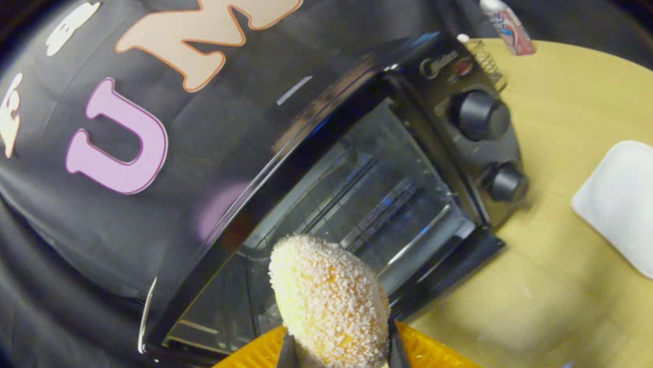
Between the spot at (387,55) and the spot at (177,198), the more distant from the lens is the spot at (177,198).
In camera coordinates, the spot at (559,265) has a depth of 13.9cm.
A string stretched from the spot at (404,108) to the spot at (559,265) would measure 18.9cm.
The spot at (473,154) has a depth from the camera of 14.7cm.
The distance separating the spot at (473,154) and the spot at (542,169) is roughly 14.7cm.
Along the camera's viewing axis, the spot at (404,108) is 13.0cm out.
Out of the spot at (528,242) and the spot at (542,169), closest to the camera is the spot at (528,242).
